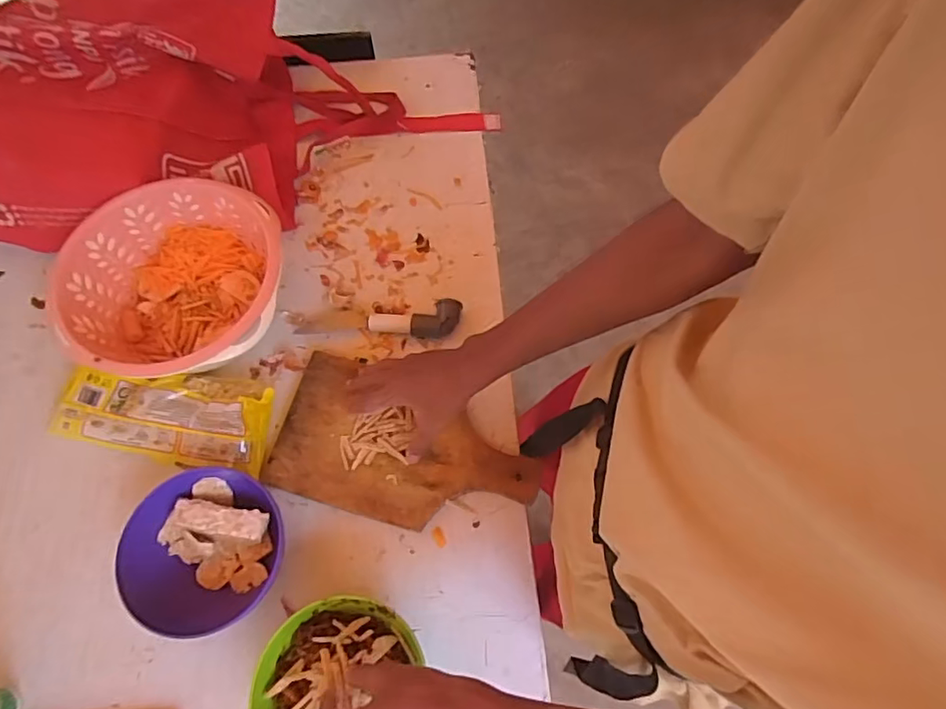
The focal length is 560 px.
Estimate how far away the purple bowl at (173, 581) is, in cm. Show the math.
Edges: (198, 468), (198, 638)
Actual span: about 16.9 cm
Span in the image = 638 - 468 = 170 px
Depth = focal length * actual span / span in the image = 560 * 16.9 / 170 = 55.7 cm
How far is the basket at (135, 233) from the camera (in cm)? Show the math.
Edges: (49, 273), (281, 273)
Actual span: about 27.4 cm
Span in the image = 281 - 49 = 232 px
Depth = focal length * actual span / span in the image = 560 * 27.4 / 232 = 66.1 cm
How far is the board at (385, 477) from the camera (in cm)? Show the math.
Edges: (291, 401), (533, 500)
Actual span: about 29.5 cm
Span in the image = sqrt((533 - 291)^2 + (500 - 401)^2) = 261 px
Depth = focal length * actual span / span in the image = 560 * 29.5 / 261 = 63.3 cm
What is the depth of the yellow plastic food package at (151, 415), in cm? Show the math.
Edges: (59, 398), (269, 431)
Actual span: about 23.9 cm
Span in the image = sqrt((269 - 59)^2 + (431 - 398)^2) = 213 px
Depth = focal length * actual span / span in the image = 560 * 23.9 / 213 = 62.8 cm
